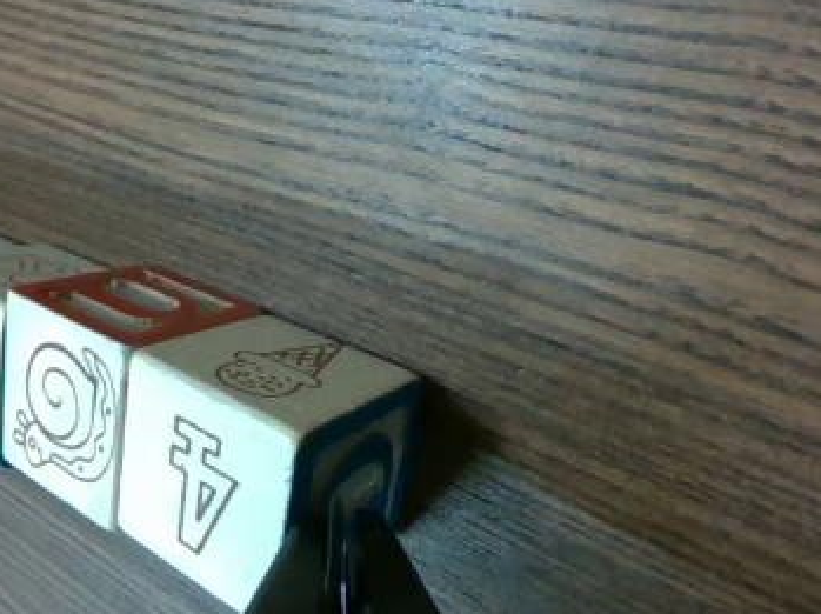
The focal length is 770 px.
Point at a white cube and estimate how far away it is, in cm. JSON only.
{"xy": [274, 415], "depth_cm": 9.4}
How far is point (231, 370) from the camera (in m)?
0.104
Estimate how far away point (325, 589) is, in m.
0.073
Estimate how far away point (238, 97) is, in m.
0.126
